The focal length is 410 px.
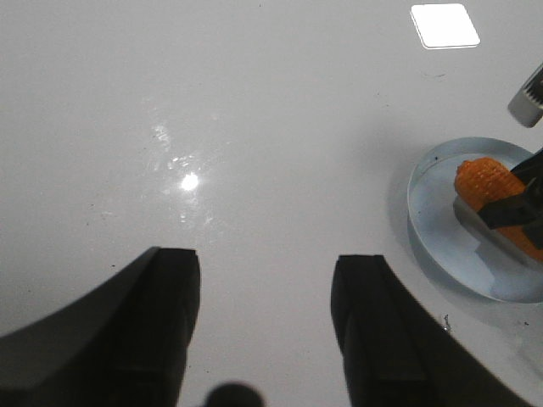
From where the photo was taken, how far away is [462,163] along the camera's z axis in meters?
0.468

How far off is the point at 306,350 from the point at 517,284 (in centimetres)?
21.5

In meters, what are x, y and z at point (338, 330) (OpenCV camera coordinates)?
(0.017, 0.037, 0.105)

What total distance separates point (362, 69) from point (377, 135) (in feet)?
0.340

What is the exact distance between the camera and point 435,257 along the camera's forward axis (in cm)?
39.7

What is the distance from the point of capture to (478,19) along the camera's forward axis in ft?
1.944

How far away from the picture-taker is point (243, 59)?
1.741 feet

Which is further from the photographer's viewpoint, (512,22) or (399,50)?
(512,22)

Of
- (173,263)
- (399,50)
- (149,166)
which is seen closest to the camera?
(173,263)

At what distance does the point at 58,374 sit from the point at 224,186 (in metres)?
0.376

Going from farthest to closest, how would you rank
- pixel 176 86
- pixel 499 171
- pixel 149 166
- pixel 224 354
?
pixel 176 86, pixel 149 166, pixel 499 171, pixel 224 354

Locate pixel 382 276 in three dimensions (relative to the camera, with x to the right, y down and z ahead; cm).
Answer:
(2.7, 2.3, 10.4)

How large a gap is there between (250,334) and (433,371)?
0.315 metres

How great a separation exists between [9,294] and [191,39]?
357mm

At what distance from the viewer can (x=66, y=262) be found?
390mm

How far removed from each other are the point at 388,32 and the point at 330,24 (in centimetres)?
7.9

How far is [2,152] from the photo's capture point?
1.461 feet

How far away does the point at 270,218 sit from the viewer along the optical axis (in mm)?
424

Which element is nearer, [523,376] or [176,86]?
[523,376]

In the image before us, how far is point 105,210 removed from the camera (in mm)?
418

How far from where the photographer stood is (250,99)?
0.499 m

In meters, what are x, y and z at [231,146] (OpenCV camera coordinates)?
(-0.046, -0.043, 0.464)

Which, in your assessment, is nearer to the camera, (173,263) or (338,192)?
(173,263)
